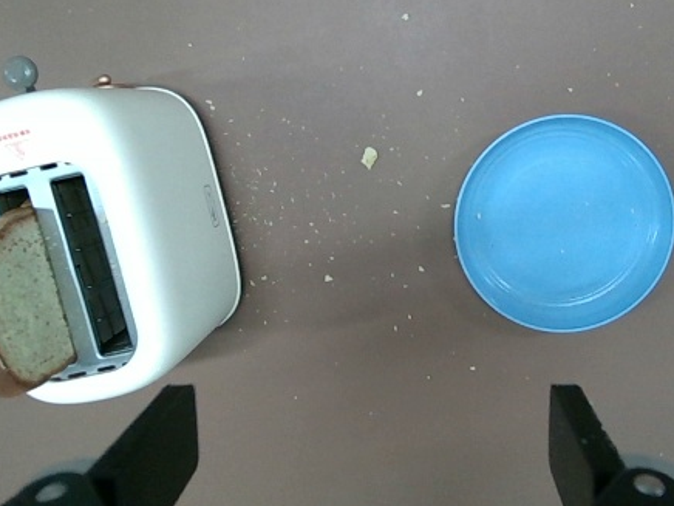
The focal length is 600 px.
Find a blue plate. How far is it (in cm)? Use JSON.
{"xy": [565, 206], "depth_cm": 55.2}
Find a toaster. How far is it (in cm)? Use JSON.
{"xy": [110, 163], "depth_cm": 40.4}
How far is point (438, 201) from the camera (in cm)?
56.0
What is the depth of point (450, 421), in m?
0.582
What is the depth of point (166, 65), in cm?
55.4
